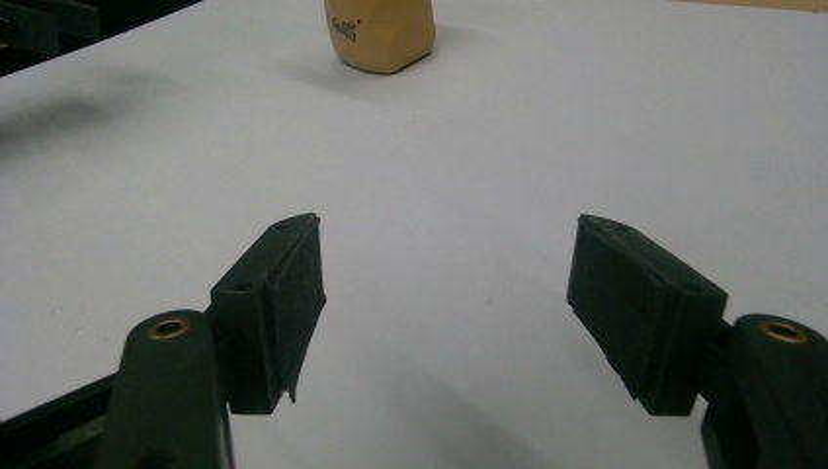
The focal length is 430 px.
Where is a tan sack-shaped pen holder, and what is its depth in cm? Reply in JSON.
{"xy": [381, 30], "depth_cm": 28.8}
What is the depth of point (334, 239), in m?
0.197
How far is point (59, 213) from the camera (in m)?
0.244
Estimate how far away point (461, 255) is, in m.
0.179
